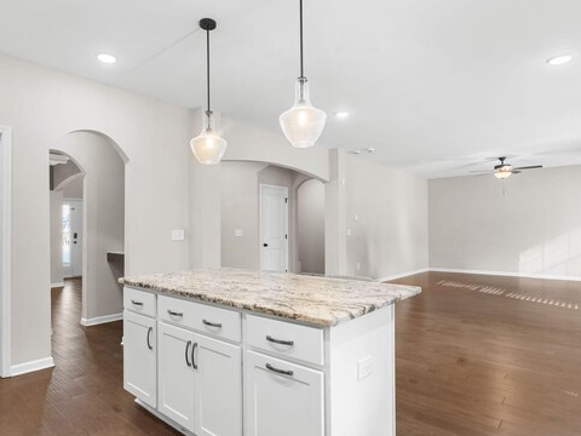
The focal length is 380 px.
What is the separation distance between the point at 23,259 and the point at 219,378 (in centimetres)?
232

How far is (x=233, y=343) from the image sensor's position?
1.87m

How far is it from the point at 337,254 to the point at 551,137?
12.7ft

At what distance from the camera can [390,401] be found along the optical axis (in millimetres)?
2065

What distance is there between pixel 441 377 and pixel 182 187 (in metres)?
3.23

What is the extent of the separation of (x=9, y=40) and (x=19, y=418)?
2765 mm

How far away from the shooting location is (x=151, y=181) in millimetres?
4027

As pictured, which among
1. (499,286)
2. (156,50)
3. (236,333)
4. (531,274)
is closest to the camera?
(236,333)

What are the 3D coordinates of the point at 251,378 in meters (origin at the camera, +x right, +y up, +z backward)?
(-0.19, -0.77, -1.80)

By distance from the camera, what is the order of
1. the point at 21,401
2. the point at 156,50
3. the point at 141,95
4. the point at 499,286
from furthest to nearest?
1. the point at 499,286
2. the point at 141,95
3. the point at 156,50
4. the point at 21,401

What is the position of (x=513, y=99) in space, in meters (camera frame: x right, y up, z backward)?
(2.51, 1.34, -4.48)

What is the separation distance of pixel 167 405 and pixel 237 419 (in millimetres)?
627

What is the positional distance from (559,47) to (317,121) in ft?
7.98

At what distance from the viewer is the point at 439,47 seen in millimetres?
3160

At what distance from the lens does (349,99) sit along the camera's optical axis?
4.32 meters

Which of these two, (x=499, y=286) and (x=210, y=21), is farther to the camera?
(x=499, y=286)

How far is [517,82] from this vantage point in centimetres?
397

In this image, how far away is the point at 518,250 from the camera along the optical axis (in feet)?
32.1

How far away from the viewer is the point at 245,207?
718cm

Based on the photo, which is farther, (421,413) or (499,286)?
(499,286)

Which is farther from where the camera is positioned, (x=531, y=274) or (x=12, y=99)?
(x=531, y=274)

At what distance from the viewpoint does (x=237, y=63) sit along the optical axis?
3308mm

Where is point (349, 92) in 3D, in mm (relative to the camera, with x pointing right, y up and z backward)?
(615, 1342, -4093)
